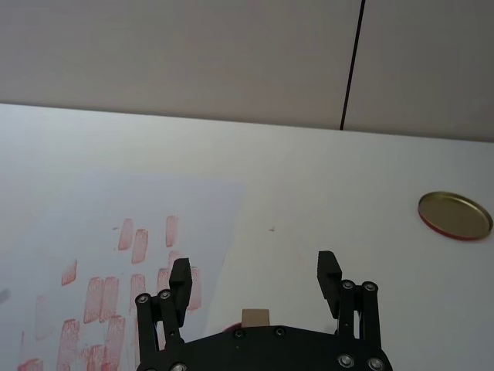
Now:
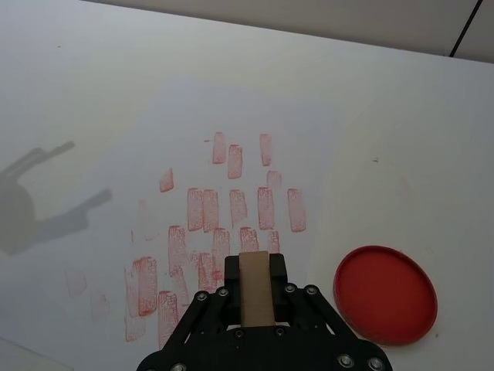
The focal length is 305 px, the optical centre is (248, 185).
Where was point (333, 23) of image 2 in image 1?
[240, 110]
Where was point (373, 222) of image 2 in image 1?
[267, 291]
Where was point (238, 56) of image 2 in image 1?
[153, 145]
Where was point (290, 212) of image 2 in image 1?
hidden
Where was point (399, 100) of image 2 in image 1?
[294, 172]
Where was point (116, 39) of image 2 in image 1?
[40, 139]
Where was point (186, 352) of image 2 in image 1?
on the gripper
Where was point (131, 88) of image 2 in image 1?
[47, 184]
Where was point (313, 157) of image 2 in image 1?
[214, 233]
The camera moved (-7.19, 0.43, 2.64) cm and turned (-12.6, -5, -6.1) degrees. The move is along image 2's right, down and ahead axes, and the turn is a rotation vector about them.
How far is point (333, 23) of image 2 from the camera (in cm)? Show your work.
Same point in image 1: (240, 110)
Lens distortion: small
Corrected for the turn = (240, 110) rotated by (12.6, 5, 6.1) degrees = (280, 34)
Disparity in x = 280 - 333 = -53 px
Pixels from centre = 280 - 248 = 32 px
Depth = (focal length * move right - pixels from centre * move ahead) / disparity = (305 * (-7.19) - 32 * 2.64) / (-53) = (-2192.95 - 84.48) / (-53) = -2277.43 / (-53) = 43.0 cm
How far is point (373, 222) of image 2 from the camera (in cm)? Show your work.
Same point in image 1: (267, 291)
Lens distortion: small
Corrected for the turn = (267, 291) rotated by (12.6, 5, 6.1) degrees = (285, 223)
Disparity in x = 285 - 373 = -88 px
Pixels from centre = 285 - 248 = 37 px
Depth = (focal length * move right - pixels from centre * move ahead) / disparity = (305 * (-7.19) - 37 * 2.64) / (-88) = (-2192.95 - 97.68) / (-88) = -2290.63 / (-88) = 26.0 cm
